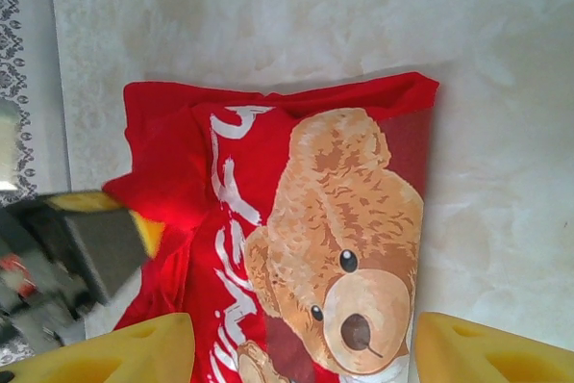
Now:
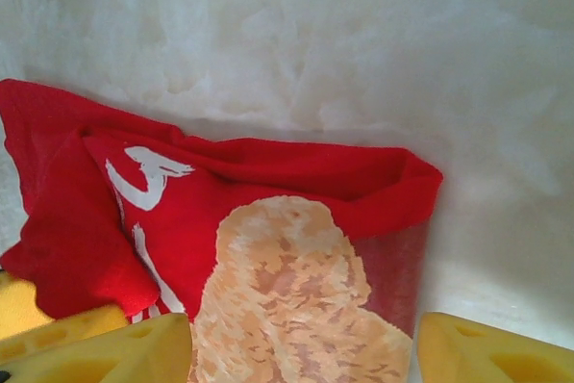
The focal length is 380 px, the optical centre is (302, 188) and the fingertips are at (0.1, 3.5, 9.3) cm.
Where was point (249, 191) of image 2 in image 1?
[312, 112]
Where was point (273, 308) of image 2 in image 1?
[326, 181]
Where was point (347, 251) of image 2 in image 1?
[375, 130]
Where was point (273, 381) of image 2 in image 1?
[325, 241]
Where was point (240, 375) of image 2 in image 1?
[300, 251]
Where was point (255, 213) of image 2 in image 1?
[316, 119]
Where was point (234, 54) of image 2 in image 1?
[303, 35]
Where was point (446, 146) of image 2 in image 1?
[442, 67]
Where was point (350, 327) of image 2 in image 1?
[378, 184]
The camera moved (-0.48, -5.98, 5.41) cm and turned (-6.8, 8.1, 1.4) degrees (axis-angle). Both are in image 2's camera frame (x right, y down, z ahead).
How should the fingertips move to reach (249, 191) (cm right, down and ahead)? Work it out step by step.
Same point in image 1: (312, 112)
Lens distortion: small
Without the rotation = (312, 112) rotated by (6.8, -8.1, -1.4) degrees = (255, 63)
Disparity in y = 63 - 191 = -128 px
Pixels from centre = 63 - 188 = -125 px
Depth = (focal length * move down - pixels from centre * move ahead) / disparity = (380 * (-5.98) - (-125) * 5.41) / (-128) = (-2272.4 - (-676.25)) / (-128) = -1596.15 / (-128) = 12.5 cm
Right of the camera = (x - centre x) * depth / focal length = (249 - 302) * 12.5 / 380 = -1.7 cm
Down from the camera = (y - centre y) * depth / focal length = (191 - 188) * 12.5 / 380 = 0.1 cm
From the fingertips = (right, down, depth) - fingertips = (-1.7, 0.1, 12.5) - (0.1, 3.5, 9.3) = (-1.8, -3.4, 3.2) cm
Between the fingers? no
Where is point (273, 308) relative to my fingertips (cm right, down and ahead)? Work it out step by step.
Same point in image 1: (326, 181)
Lens distortion: small
Without the rotation = (326, 181) rotated by (6.8, -8.1, -1.4) degrees = (271, 136)
Disparity in y = 136 - 308 = -172 px
Pixels from centre = 136 - 188 = -52 px
Depth = (focal length * move down - pixels from centre * move ahead) / disparity = (380 * (-5.98) - (-52) * 5.41) / (-172) = (-2272.4 - (-281.32)) / (-172) = -1991.08 / (-172) = 11.6 cm
Right of the camera = (x - centre x) * depth / focal length = (273 - 302) * 11.6 / 380 = -0.9 cm
Down from the camera = (y - centre y) * depth / focal length = (308 - 188) * 11.6 / 380 = 3.7 cm
From the fingertips = (right, down, depth) - fingertips = (-0.9, 3.7, 11.6) - (0.1, 3.5, 9.3) = (-1.0, 0.2, 2.3) cm
Between the fingers? no
